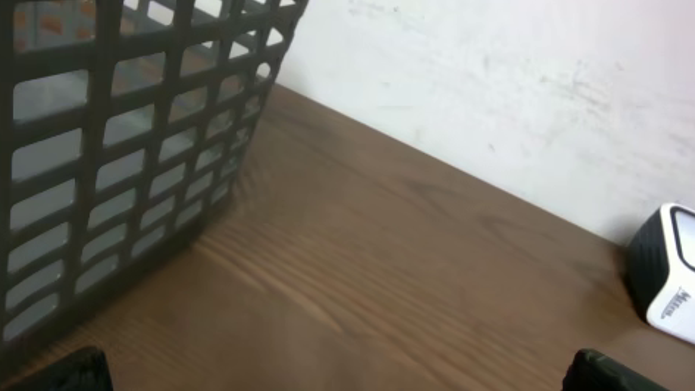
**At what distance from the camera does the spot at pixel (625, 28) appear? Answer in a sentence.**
The spot at pixel (625, 28) lies at roughly 51.1 cm from the camera.

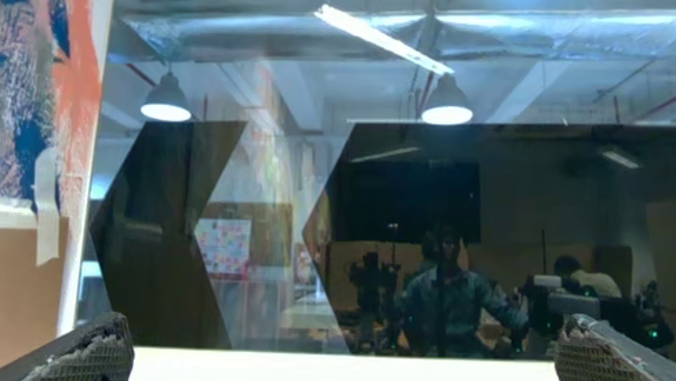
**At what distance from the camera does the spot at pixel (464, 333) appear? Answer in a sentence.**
The spot at pixel (464, 333) lies at roughly 79.3 cm from the camera.

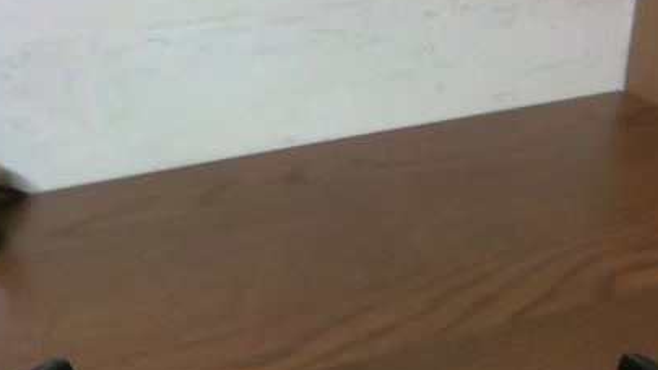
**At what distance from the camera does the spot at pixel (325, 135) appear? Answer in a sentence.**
The spot at pixel (325, 135) lies at roughly 62.6 cm from the camera.

